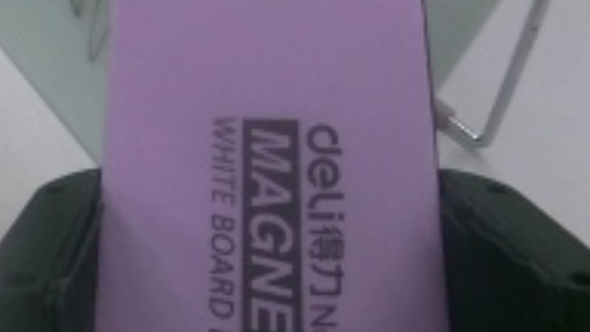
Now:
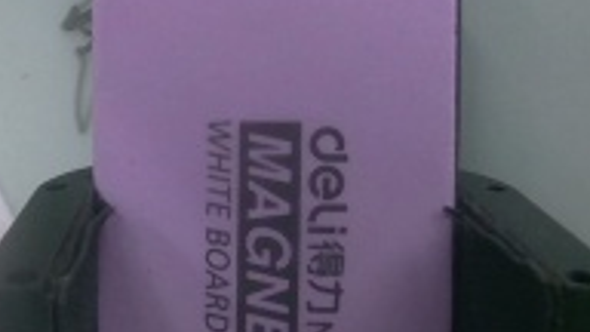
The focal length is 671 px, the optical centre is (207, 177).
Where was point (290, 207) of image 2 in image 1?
moved
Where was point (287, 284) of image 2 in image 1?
moved
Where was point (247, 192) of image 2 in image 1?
moved
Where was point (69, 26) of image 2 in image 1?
out of view
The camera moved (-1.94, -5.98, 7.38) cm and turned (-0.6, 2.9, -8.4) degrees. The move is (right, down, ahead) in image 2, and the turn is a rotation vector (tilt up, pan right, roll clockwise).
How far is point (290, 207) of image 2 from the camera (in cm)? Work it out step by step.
Match in image 1: it moved, so can't triangulate
Depth ~ 7.8 cm
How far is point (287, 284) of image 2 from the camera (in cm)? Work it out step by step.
Match in image 1: it moved, so can't triangulate
Depth ~ 7.8 cm
